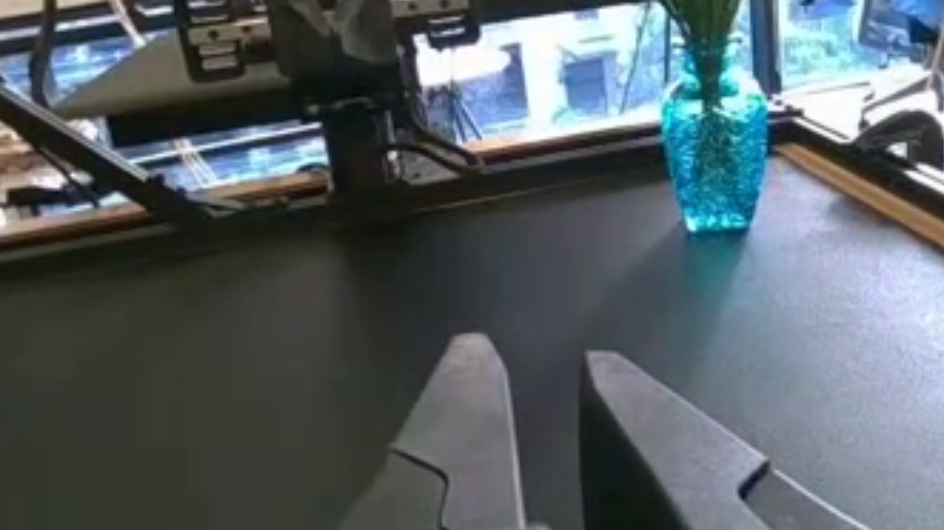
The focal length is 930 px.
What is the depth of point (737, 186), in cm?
63.1
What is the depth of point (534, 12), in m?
1.140
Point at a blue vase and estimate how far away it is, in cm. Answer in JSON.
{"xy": [711, 112], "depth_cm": 62.0}
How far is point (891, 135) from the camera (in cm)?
69.9
